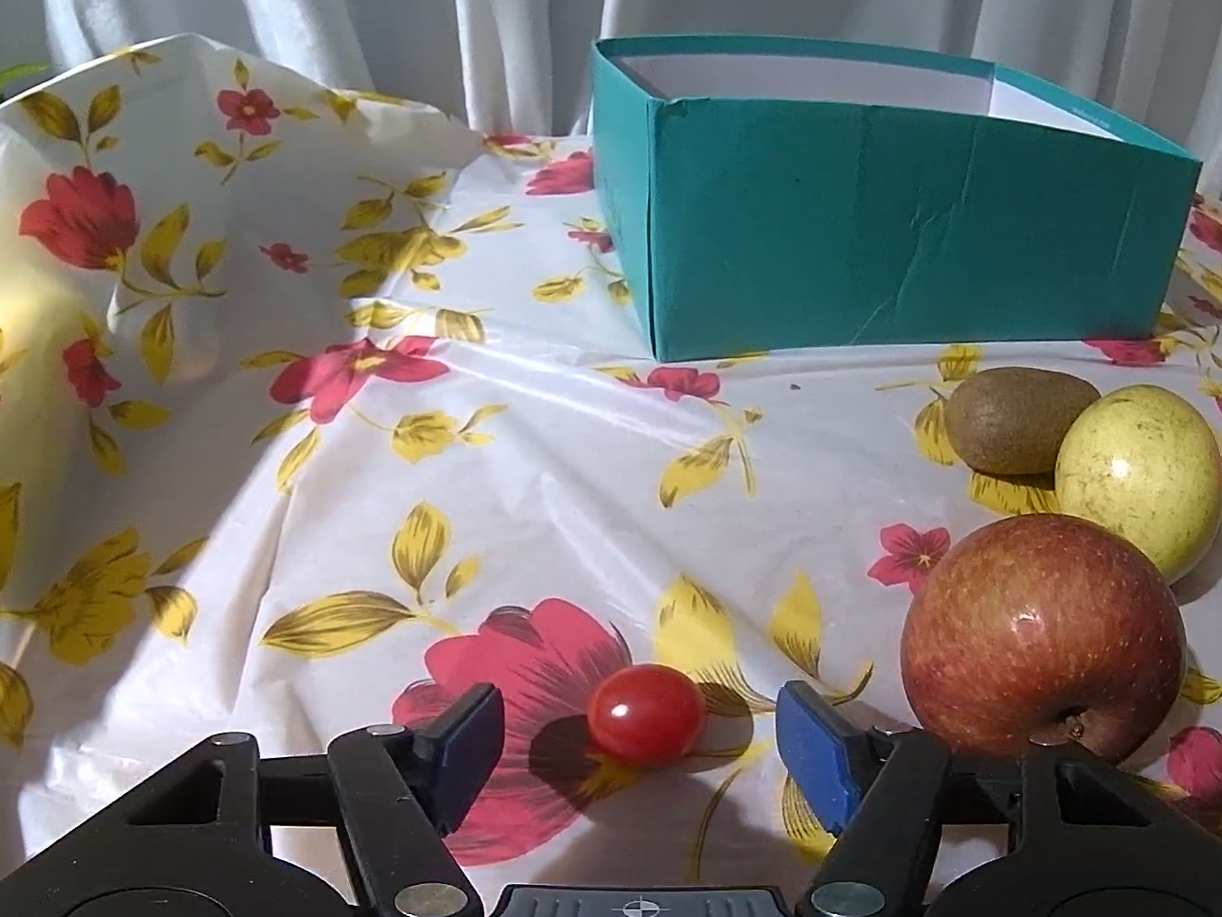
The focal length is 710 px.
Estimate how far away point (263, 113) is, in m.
0.345
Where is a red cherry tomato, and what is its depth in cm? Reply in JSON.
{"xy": [644, 713], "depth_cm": 15.4}
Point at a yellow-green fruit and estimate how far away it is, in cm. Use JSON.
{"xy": [1138, 461], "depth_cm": 16.6}
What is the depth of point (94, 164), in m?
0.245
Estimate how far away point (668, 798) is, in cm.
16.0
